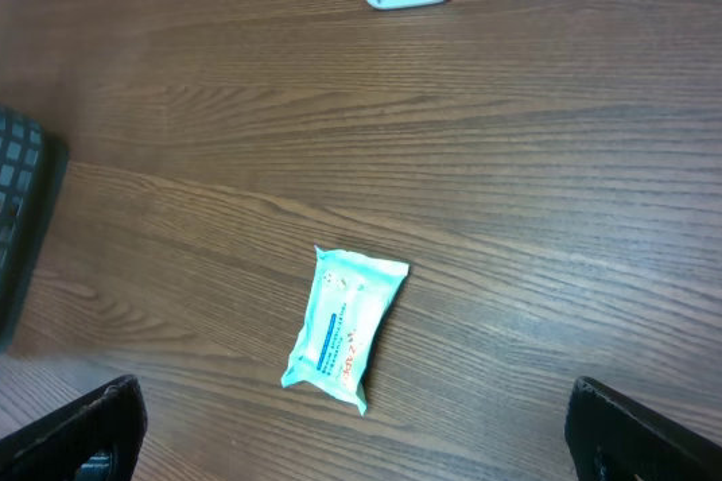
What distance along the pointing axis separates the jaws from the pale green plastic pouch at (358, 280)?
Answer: 9.8 inches along the approach axis.
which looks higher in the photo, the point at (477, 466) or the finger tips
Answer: In the photo, the finger tips appear higher than the point at (477, 466).
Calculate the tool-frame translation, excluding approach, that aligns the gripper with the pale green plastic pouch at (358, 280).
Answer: Move 0.1 inches to the right and 4.4 inches down.
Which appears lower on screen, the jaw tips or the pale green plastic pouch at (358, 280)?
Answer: The jaw tips are lower in the photo.
